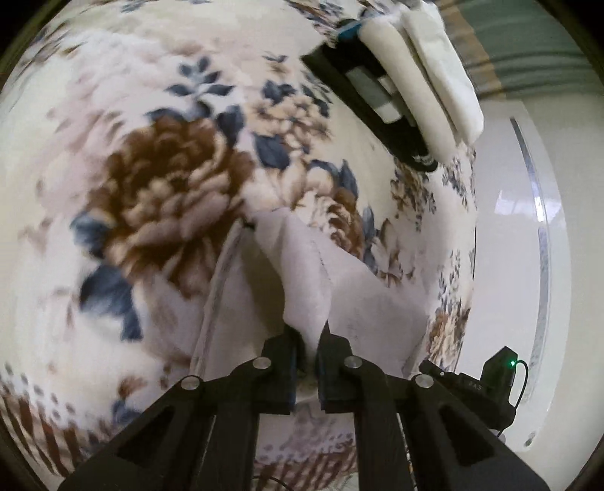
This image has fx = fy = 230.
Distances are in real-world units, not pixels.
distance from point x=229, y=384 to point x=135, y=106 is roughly 22.2 cm
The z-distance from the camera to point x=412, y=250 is 39.0 cm.
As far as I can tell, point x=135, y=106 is 13.0 cm from the camera.
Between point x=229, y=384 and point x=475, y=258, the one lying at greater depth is point x=475, y=258.
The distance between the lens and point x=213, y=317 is 17.5 cm.
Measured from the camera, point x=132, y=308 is 13.9 cm away.
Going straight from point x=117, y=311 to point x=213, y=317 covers 8.1 cm.
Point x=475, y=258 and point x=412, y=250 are 53.8 cm apart.
